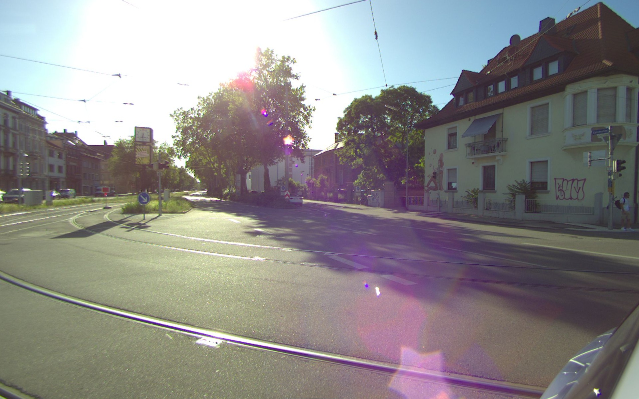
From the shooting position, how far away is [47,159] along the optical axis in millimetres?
67281

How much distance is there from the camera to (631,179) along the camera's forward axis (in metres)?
17.3

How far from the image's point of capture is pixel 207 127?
5844 cm

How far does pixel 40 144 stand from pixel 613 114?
8434 cm

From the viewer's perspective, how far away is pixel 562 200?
18.8 m

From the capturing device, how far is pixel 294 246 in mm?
8477

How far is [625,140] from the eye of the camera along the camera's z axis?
641 inches

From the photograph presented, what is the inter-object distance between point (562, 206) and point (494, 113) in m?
7.57

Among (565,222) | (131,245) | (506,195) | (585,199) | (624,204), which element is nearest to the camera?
(131,245)

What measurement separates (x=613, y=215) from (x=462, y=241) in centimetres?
1058

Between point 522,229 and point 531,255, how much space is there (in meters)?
6.72

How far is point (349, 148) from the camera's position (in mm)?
41946

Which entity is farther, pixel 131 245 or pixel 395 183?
pixel 395 183

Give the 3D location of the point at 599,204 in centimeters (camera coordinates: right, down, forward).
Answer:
(1452, 43, 1688)

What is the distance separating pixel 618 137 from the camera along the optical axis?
15.1m

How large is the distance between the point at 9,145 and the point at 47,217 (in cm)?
5372

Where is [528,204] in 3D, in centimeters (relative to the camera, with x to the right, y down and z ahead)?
(1227, 51, 1902)

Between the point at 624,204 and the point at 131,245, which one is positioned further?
the point at 624,204

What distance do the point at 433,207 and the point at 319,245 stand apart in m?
20.0

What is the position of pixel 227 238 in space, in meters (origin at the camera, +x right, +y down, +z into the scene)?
(-2.65, 1.24, 9.93)

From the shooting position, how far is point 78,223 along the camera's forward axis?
14.2 metres

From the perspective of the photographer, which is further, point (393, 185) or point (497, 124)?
point (393, 185)

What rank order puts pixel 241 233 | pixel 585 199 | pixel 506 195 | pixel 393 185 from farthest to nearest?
1. pixel 393 185
2. pixel 506 195
3. pixel 585 199
4. pixel 241 233
